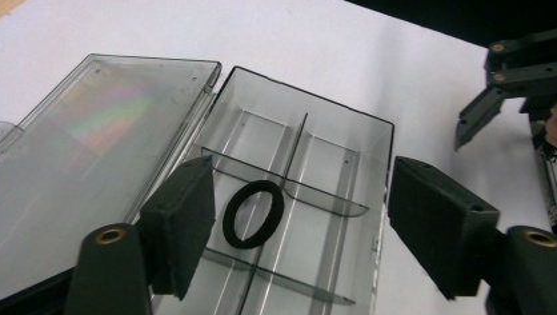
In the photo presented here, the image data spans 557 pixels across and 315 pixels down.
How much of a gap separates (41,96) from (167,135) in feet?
0.323

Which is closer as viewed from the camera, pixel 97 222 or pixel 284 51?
pixel 97 222

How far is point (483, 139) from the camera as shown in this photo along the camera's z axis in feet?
0.906

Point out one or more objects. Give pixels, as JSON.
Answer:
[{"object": "black ring", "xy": [253, 214]}]

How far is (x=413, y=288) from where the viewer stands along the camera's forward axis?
0.196 metres

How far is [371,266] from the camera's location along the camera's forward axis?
160 mm

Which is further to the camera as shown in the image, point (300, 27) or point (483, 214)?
point (300, 27)

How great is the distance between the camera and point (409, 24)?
0.344 meters

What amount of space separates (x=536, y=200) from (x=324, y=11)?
0.278 meters

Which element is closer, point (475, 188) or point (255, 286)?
point (255, 286)

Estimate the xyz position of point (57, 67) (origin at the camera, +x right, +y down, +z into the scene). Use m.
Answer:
(-0.177, -0.072, 0.230)

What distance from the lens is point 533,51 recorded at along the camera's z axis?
175 millimetres

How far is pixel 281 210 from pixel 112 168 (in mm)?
122

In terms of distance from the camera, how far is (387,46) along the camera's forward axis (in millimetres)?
317

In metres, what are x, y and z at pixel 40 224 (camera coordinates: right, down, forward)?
(-0.144, 0.041, 0.173)

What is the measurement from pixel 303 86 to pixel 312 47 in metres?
0.055

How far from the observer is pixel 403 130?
26.3 centimetres

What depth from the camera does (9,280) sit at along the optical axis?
15.8 centimetres
